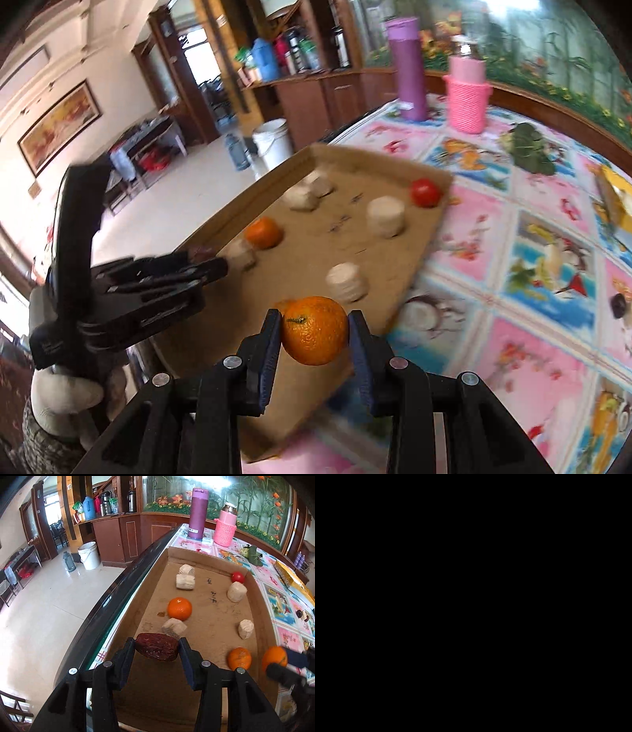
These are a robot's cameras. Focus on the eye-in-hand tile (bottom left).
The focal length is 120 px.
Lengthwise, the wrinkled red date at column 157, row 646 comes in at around 4.2 centimeters.
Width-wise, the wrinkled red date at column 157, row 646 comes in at 2.5 centimeters.
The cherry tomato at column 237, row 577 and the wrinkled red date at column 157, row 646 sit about 23.3 centimeters from each other.
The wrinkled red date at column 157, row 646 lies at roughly 10.5 centimeters from the camera.
